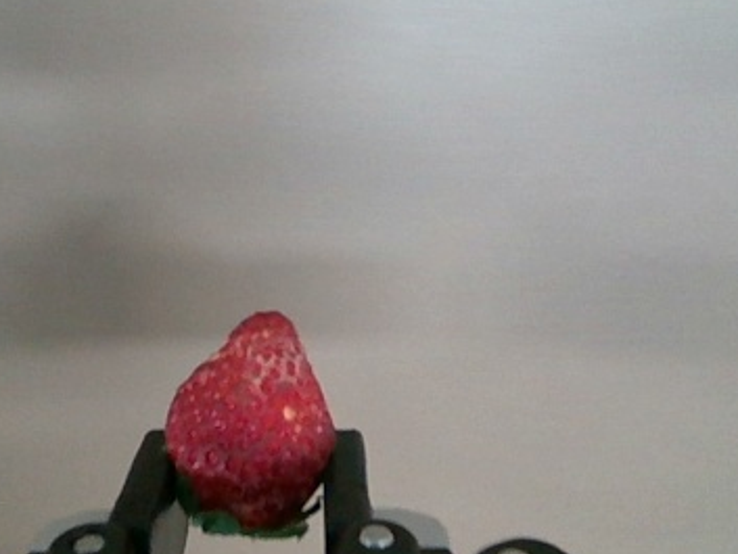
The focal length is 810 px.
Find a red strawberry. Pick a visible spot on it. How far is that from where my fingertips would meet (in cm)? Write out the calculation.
Where the fingertips would meet: at (253, 473), depth: about 16.4 cm
Red strawberry: at (251, 437), depth: about 14.6 cm
Ahead = object depth - fingertip depth = 14.6 - 16.4 = -1.8 cm
Right of the fingertips: about 0.1 cm
Down from the fingertips: about -1.3 cm
Distance = sqrt(ahead^2 + right^2 + down^2) = sqrt((-1.8)^2 + 0.1^2 + (-1.3)^2) = 2.2 cm
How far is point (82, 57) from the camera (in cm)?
25.6
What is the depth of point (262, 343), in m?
0.16
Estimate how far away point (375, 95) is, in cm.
26.4
